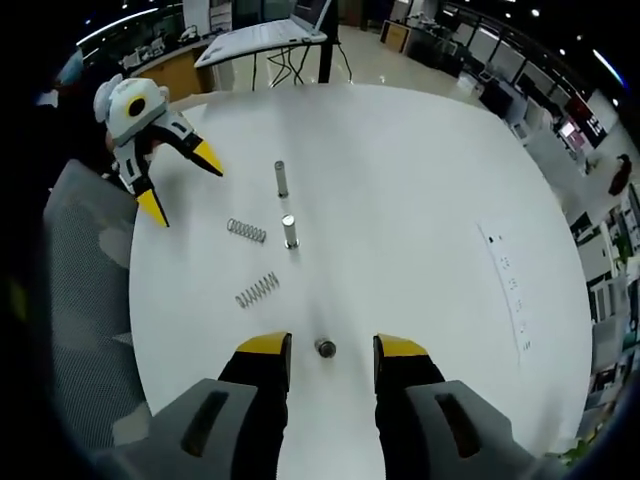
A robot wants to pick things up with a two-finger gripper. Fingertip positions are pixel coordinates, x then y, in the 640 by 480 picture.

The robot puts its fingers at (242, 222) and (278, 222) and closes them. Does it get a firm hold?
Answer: No

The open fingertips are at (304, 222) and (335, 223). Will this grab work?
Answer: No

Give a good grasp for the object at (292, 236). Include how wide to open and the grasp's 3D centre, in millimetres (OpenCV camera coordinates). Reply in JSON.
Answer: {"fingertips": [[268, 224], [313, 243]], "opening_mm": 55, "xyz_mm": [-41, -12, 227]}

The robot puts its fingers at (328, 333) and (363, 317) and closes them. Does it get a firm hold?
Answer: No

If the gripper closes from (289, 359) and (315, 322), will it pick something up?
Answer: No

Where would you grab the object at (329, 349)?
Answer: [[311, 359], [337, 334]]

